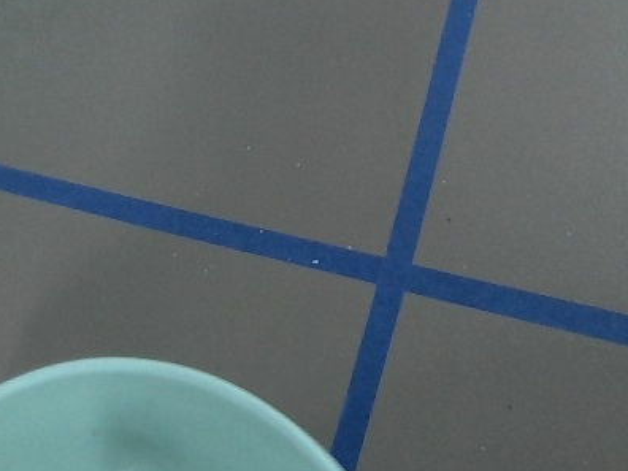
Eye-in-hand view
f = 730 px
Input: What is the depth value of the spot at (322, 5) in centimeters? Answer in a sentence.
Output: The camera is 28.9 cm from the spot at (322, 5).
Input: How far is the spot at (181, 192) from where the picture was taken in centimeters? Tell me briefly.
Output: Maybe 28.0 cm.
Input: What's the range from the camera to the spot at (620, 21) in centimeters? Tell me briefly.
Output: Maybe 26.2 cm.
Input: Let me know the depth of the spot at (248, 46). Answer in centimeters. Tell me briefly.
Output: Close to 29.1 cm.
